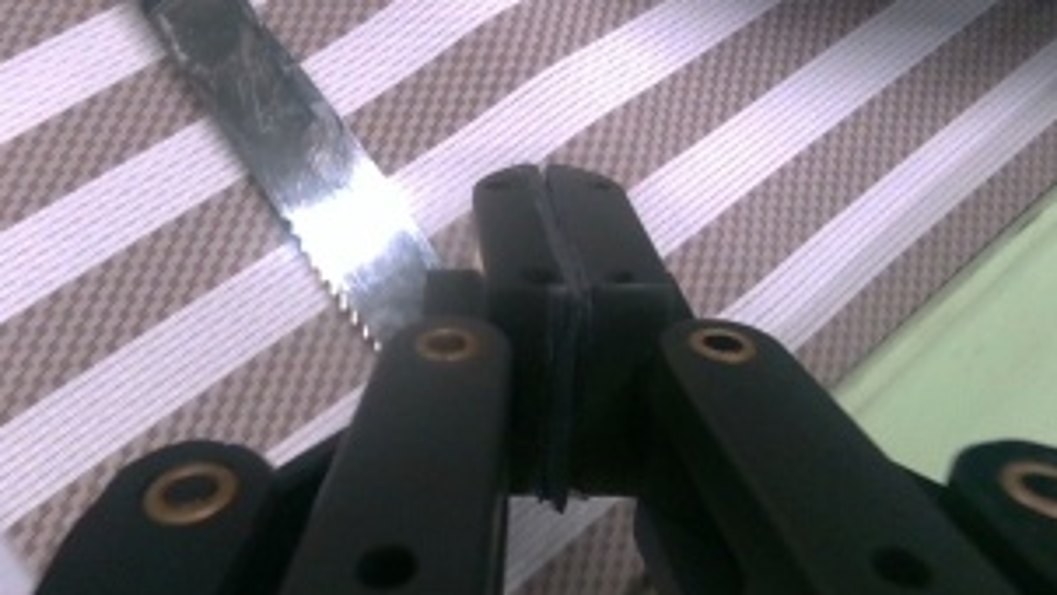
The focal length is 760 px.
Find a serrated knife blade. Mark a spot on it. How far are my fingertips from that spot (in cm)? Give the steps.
Where the fingertips would meet: at (523, 271), depth ≈ 10.8 cm
Serrated knife blade: at (253, 78), depth ≈ 10.9 cm
Ahead = object depth - fingertip depth = 10.9 - 10.8 = 0.1 cm
Right of the fingertips ≈ -3.9 cm
Down from the fingertips ≈ -2.8 cm
Total distance = √(ahead² + right² + down²) = √(0.1² + (-3.9)² + (-2.8)²) = 4.8 cm
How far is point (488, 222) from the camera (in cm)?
9.2
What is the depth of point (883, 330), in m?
0.115
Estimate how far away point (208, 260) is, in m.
0.103
